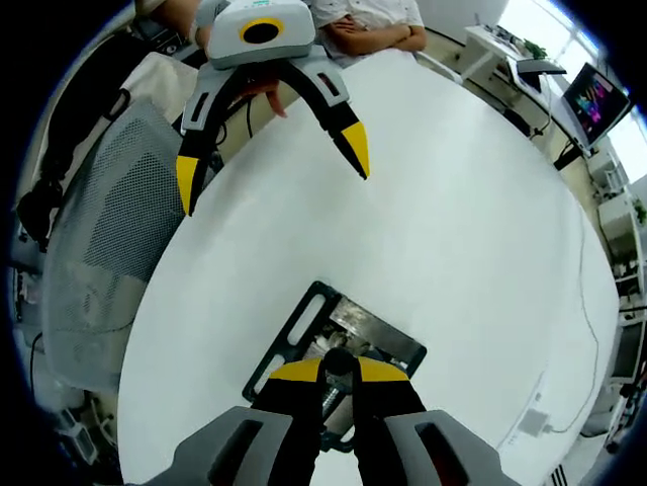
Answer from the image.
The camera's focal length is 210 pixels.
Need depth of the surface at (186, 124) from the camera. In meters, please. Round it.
0.11
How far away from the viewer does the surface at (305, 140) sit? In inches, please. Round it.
10
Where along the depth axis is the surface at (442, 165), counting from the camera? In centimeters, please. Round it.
24
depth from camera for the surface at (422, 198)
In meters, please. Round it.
0.23
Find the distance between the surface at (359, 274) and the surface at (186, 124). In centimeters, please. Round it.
21
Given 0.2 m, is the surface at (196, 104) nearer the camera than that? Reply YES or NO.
YES
